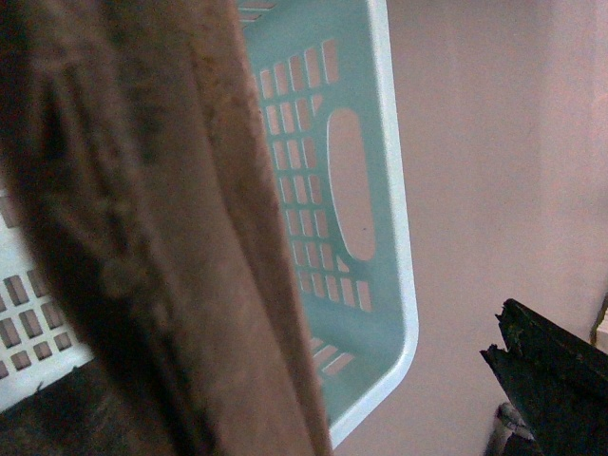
front-most of the spot at pixel (349, 65), the spot at pixel (334, 346)	spot at pixel (349, 65)
far object the spot at pixel (546, 365) vs the spot at pixel (398, 314)	spot at pixel (398, 314)
the spot at pixel (394, 242) compared to the spot at pixel (322, 266), nearer	spot at pixel (394, 242)
dist the spot at pixel (390, 304) to the spot at pixel (334, 346) (inches)	2.7
the spot at pixel (390, 304) range from camera (inches)	10.9
true distance the spot at pixel (398, 314) to the spot at pixel (349, 65) (inches)	6.8
